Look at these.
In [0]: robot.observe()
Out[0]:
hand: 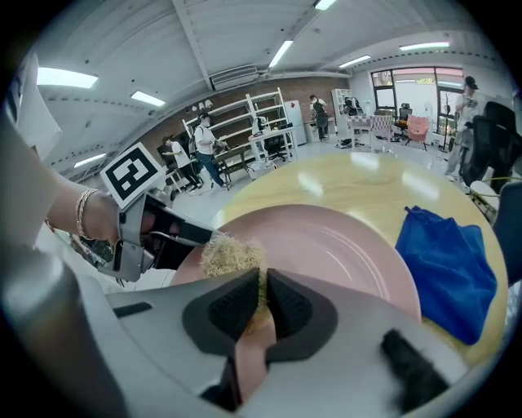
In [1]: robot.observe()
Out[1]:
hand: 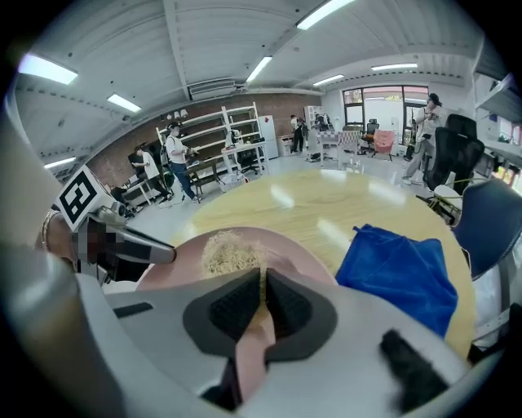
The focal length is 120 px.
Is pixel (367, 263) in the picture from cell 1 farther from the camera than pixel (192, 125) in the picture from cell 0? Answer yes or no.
No.
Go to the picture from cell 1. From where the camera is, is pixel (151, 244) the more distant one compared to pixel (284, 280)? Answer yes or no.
Yes.
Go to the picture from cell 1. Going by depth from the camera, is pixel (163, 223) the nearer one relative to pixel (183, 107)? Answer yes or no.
Yes.
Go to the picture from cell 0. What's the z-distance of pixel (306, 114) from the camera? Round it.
About 3.8 meters.
